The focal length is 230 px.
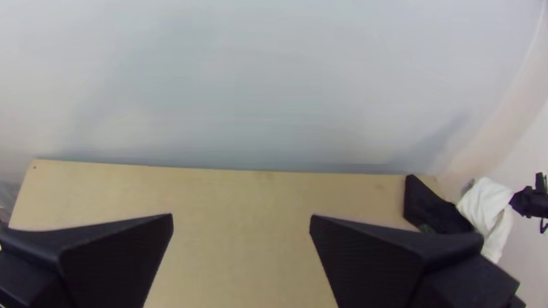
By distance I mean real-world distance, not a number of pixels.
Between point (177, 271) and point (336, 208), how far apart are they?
0.35 meters

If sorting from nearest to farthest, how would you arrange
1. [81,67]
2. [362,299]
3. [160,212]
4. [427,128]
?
[362,299]
[81,67]
[160,212]
[427,128]

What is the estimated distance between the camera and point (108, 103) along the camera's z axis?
0.35 m

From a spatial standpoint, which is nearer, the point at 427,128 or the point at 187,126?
the point at 187,126

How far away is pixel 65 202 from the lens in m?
0.33

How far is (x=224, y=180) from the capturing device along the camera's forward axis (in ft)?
1.54

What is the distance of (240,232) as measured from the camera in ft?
1.33

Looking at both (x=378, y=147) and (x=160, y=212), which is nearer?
(x=160, y=212)

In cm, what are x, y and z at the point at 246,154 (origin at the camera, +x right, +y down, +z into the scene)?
(-6.2, 0.1, 52.4)

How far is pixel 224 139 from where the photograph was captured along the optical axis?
1.575 ft

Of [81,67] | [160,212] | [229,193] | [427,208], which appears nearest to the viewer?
[81,67]

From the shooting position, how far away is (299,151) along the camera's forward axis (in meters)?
0.55

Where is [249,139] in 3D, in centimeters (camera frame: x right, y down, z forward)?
(-5.1, -3.0, 49.4)

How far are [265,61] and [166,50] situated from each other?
16.0 cm

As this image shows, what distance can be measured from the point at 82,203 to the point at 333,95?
21.55 inches

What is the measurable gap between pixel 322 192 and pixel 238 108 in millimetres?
259

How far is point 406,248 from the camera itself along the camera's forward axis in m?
0.05

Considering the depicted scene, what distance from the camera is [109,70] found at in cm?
30.0

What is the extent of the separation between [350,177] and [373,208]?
9.8 centimetres

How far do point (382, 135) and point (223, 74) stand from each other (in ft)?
1.40

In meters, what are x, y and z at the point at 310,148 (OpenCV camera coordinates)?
(0.087, -0.013, 0.550)

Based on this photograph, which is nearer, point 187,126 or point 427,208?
point 187,126

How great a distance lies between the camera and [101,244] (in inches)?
1.89
